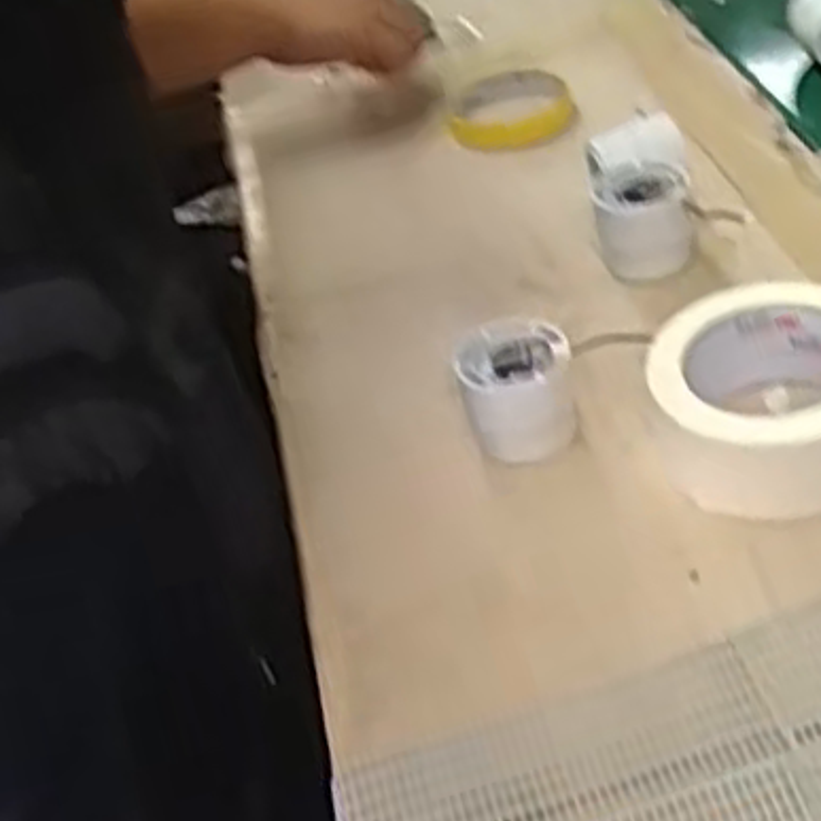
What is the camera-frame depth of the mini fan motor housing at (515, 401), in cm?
58.8
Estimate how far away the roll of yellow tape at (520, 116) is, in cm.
85.8
